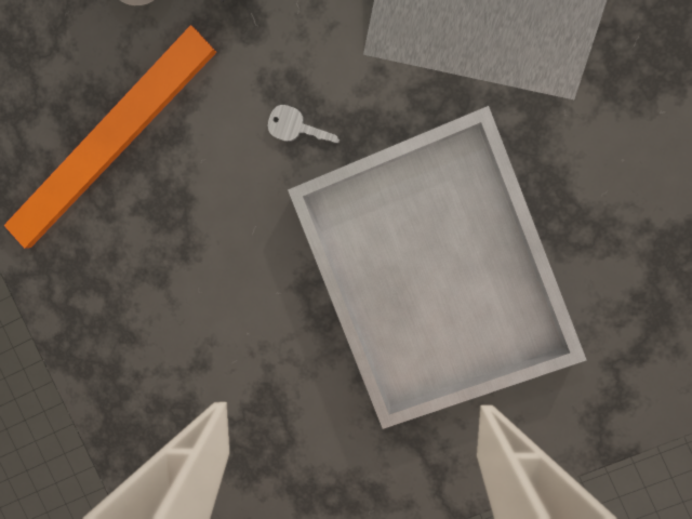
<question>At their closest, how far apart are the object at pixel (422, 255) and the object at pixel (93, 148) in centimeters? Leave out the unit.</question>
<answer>10.5</answer>
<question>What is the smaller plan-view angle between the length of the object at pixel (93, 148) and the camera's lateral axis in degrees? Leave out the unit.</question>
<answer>43</answer>
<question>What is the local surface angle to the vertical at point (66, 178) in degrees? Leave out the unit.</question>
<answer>90</answer>
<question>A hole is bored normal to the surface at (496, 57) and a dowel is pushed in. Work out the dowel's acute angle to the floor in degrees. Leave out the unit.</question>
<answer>77</answer>
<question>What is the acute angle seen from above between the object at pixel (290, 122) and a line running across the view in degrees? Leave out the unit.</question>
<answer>20</answer>
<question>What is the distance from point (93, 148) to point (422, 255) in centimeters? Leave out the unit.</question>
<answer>23.9</answer>
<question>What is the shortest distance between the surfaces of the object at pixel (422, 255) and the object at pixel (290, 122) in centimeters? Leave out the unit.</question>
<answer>1.8</answer>
